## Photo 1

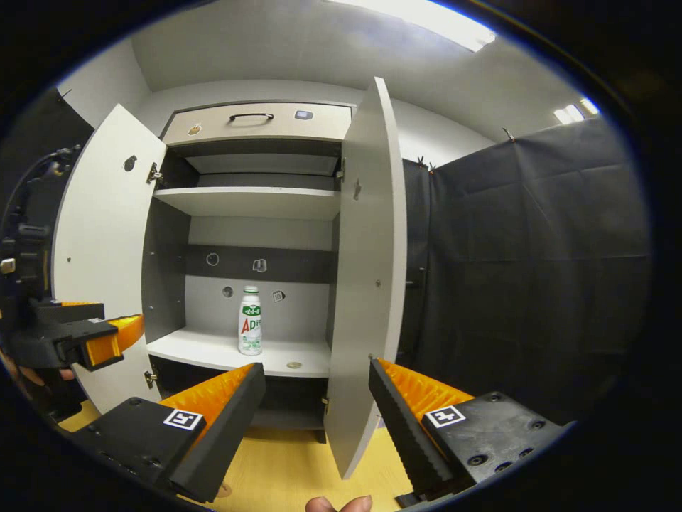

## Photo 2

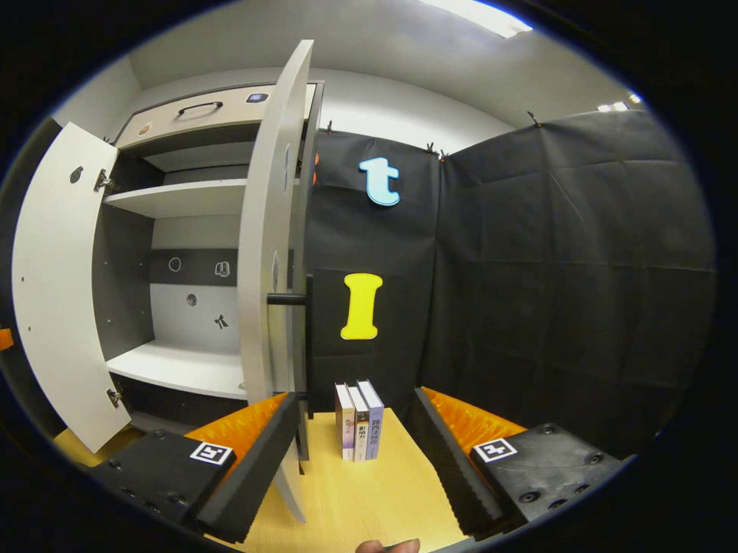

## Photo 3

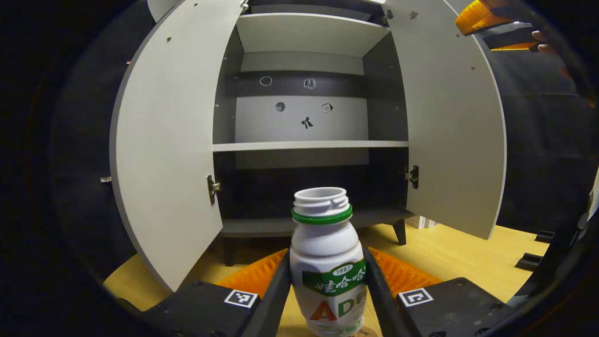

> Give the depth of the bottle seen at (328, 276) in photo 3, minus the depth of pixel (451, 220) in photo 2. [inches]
-38.5 inches
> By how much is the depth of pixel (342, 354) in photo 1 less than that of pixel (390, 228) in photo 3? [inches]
7.7 inches
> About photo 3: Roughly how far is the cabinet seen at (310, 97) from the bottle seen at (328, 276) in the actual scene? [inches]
Approx. 25.5 inches
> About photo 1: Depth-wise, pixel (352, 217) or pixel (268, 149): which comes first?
Pixel (352, 217)
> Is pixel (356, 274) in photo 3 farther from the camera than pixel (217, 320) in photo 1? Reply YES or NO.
NO
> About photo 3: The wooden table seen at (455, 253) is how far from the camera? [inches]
Approx. 12.8 inches
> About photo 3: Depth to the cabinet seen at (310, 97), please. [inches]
Approx. 24.8 inches
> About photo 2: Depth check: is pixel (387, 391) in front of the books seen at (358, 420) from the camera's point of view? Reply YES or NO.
NO
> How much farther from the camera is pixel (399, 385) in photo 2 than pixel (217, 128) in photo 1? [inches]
28.2 inches
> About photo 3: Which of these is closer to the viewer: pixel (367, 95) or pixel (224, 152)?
Pixel (224, 152)
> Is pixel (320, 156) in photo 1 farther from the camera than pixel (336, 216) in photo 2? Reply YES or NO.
NO
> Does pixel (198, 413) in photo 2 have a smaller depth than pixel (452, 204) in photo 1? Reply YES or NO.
YES
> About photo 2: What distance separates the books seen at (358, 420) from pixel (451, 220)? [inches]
Approx. 38.8 inches
